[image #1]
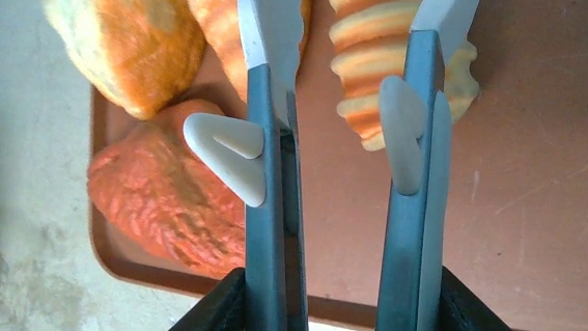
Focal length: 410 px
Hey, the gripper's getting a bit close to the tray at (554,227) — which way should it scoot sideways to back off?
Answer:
left
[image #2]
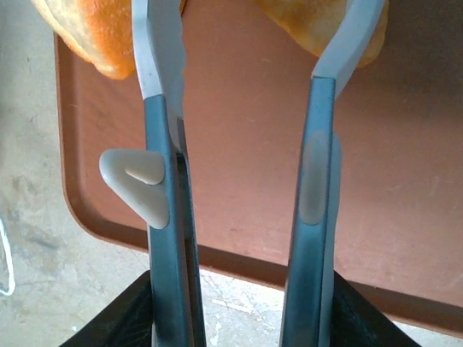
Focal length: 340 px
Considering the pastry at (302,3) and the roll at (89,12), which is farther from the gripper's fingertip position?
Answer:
the roll
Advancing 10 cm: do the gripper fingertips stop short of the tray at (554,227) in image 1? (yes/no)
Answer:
no
